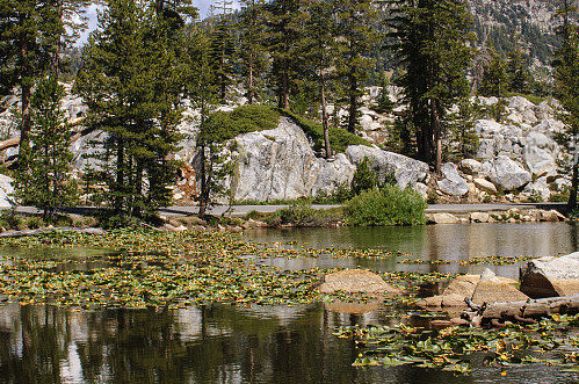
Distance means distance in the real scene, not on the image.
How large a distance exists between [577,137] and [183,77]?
105 feet

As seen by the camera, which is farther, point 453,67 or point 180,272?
point 453,67

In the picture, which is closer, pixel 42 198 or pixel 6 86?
pixel 42 198

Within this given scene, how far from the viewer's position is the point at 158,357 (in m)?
12.1

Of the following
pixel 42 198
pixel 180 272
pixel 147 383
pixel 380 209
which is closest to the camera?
pixel 147 383

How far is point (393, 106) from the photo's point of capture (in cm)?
6897

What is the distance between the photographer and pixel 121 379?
35.8ft

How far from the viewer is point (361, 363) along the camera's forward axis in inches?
449

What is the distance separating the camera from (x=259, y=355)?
12.2 meters

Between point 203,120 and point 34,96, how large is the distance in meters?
9.02

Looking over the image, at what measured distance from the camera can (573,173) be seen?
165ft

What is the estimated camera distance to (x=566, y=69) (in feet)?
227

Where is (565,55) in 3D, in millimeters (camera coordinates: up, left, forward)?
(15487, -31305, 70866)

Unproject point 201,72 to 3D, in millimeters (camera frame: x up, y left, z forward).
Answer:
(7010, 5157, 37600)

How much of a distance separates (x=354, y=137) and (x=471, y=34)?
13.7 meters

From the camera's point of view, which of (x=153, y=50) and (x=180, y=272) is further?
(x=153, y=50)

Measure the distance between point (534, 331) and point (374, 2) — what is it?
44020 mm

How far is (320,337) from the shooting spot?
1350 centimetres

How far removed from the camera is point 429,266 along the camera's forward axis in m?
23.7

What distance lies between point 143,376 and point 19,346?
337 centimetres

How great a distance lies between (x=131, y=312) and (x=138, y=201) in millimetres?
19872

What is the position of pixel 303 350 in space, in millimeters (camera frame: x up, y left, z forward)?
(-3006, -273, 12456)

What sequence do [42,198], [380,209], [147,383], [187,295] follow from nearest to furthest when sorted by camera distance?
[147,383] < [187,295] < [42,198] < [380,209]
